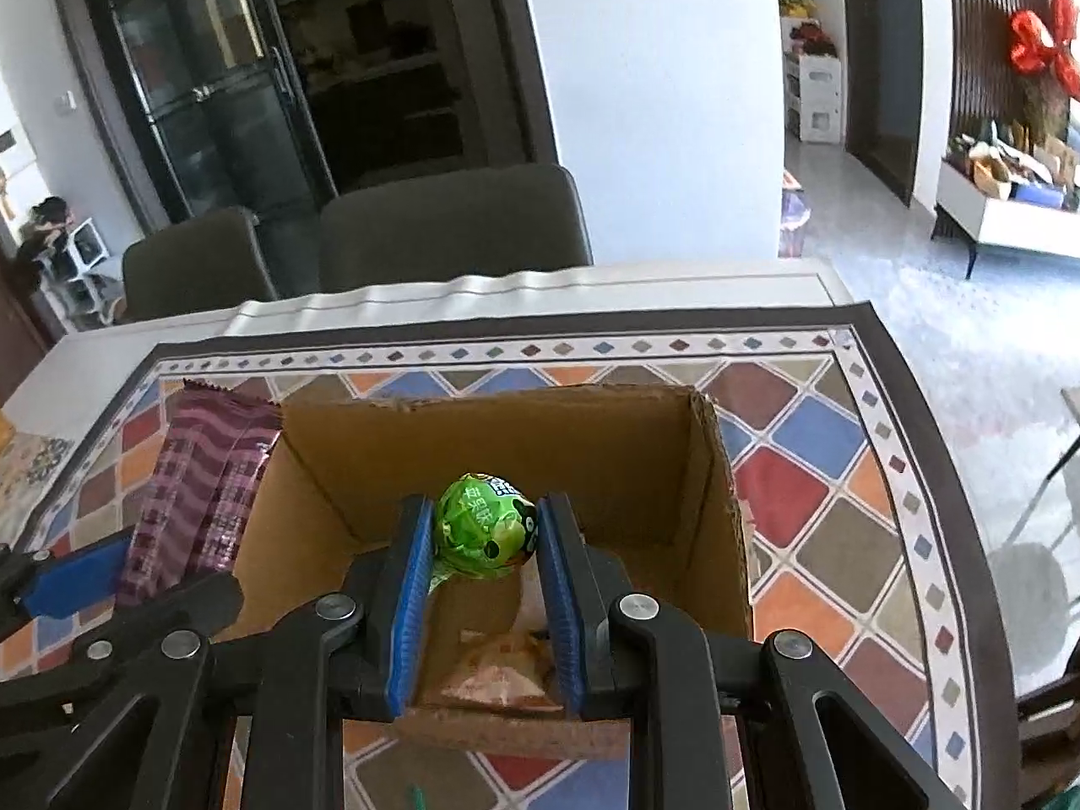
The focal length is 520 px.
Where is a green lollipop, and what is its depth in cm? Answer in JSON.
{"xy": [486, 526], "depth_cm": 10.8}
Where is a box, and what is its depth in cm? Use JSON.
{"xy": [719, 505], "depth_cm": 19.3}
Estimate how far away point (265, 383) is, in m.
0.564
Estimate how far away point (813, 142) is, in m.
2.636
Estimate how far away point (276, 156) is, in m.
1.508
